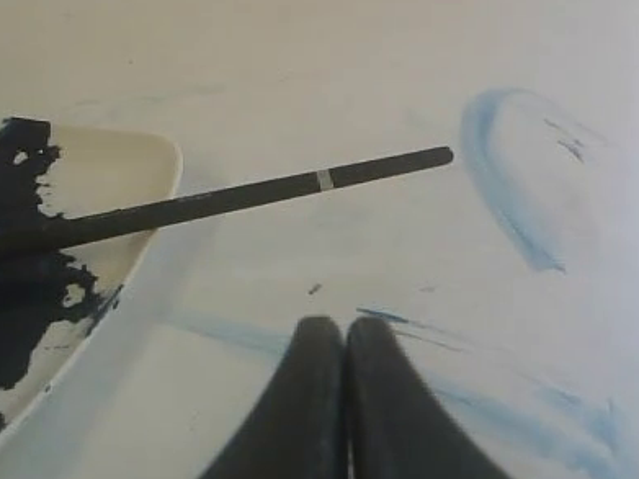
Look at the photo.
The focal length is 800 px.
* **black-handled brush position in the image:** x=218, y=201
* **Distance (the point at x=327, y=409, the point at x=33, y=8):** 580 mm
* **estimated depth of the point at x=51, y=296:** 358 mm
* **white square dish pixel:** x=136, y=175
